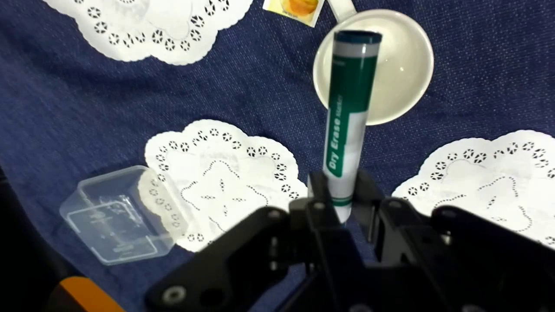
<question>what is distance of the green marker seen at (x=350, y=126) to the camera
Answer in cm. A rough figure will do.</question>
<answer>I'd say 14 cm.</answer>
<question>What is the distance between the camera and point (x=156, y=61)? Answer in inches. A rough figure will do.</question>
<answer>15 in from the camera.</answer>
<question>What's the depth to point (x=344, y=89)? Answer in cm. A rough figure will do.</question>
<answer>Approximately 13 cm.</answer>
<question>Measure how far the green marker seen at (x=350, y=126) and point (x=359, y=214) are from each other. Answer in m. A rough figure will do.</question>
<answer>Close to 0.05 m.</answer>
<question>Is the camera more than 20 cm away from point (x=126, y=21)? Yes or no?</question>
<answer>Yes.</answer>
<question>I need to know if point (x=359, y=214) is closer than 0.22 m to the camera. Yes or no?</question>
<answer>Yes.</answer>
